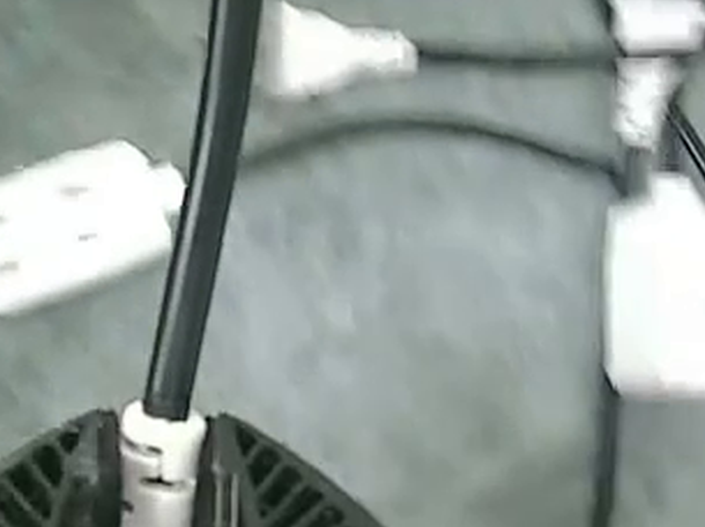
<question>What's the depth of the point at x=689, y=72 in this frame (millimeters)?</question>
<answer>The depth is 320 millimeters.</answer>
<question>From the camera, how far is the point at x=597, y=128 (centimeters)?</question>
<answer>Estimated at 31.2 centimeters.</answer>
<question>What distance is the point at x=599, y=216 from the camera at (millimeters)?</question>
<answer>Maybe 310 millimeters.</answer>
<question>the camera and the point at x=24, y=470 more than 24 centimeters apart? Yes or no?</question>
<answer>no</answer>
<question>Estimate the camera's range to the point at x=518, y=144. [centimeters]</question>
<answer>Roughly 30.5 centimeters from the viewpoint.</answer>
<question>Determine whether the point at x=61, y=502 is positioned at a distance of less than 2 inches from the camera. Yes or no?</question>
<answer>no</answer>
